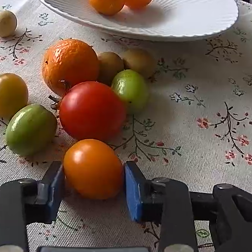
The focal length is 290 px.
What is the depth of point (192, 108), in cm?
20.9
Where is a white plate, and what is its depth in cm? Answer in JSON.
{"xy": [192, 19], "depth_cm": 26.7}
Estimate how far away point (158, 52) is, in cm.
26.0
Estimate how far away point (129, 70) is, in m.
0.204
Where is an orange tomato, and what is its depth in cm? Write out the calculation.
Location: (93, 168)
Edges: (91, 199), (94, 139)
Size in pixels = sqrt((94 - 91)^2 + (199 - 139)^2) = 60 px
Real size: about 3.0 cm
Distance = focal length * real size / size in pixels = 290 * 3.0 / 60 = 14.5 cm
